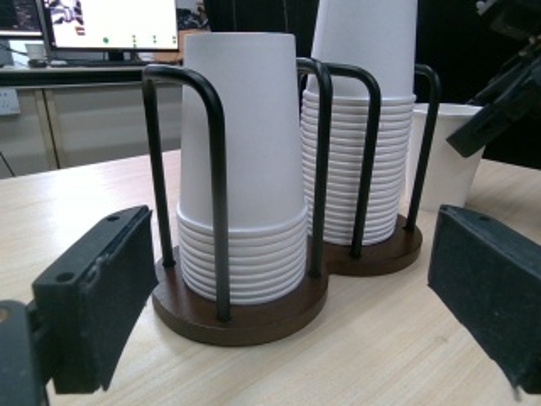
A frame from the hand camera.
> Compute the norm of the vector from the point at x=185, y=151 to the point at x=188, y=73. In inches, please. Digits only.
2.0
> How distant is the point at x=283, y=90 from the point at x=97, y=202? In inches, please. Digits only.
10.2
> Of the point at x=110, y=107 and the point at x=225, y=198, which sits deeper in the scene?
point at x=110, y=107
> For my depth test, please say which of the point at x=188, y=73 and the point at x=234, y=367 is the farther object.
point at x=234, y=367
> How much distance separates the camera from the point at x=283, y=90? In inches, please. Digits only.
6.8
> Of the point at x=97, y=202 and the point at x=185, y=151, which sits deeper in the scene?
point at x=97, y=202
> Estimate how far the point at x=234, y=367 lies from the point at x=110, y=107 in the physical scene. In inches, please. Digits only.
62.4
